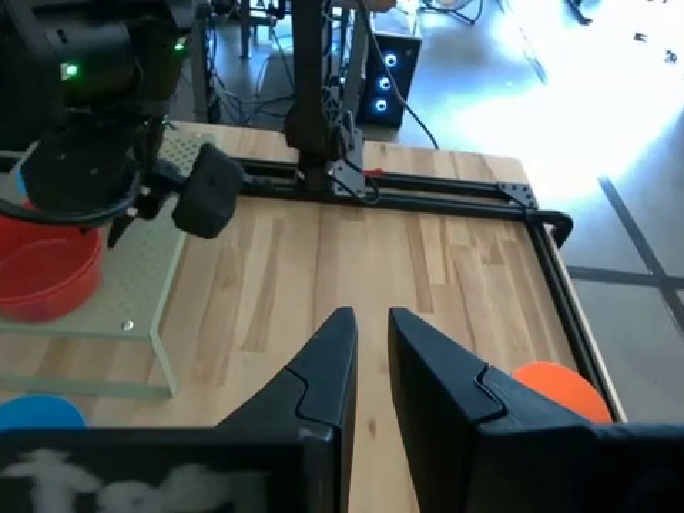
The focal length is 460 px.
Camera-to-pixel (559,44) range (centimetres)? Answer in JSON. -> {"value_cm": 362}
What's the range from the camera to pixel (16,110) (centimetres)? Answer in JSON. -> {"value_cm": 23}
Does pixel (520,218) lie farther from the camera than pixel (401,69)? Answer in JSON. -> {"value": false}
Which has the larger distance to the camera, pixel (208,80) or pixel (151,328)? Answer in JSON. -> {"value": "pixel (208,80)"}
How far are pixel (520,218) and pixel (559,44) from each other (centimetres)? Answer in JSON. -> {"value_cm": 354}
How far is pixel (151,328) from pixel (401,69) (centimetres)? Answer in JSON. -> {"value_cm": 211}
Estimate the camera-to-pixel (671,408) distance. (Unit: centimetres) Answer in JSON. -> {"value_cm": 155}
